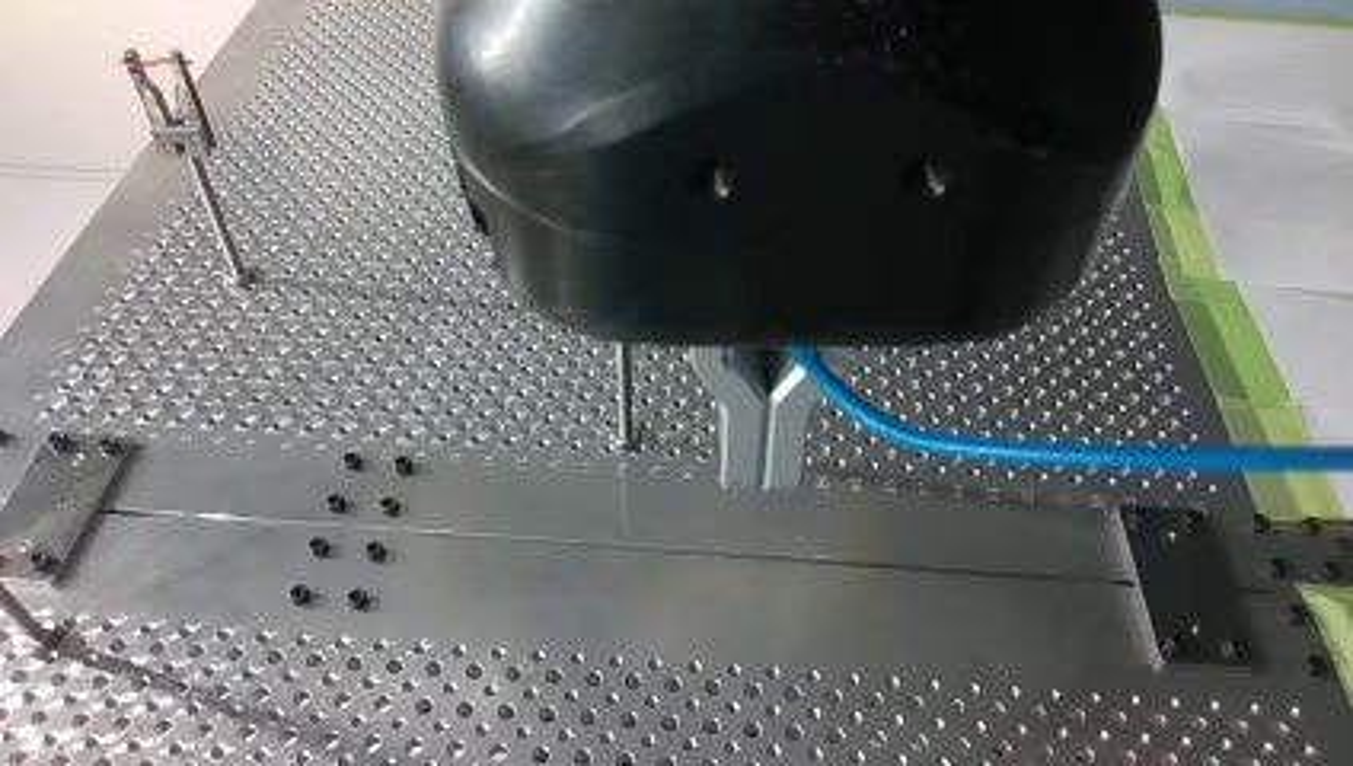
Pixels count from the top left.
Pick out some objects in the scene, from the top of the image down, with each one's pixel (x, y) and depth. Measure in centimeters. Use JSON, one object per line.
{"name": "metal clamp", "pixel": [186, 132], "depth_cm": 58.3}
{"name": "metal post", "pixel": [623, 438], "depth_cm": 58.6}
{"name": "gray metal bracket", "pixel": [46, 521], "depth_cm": 53.4}

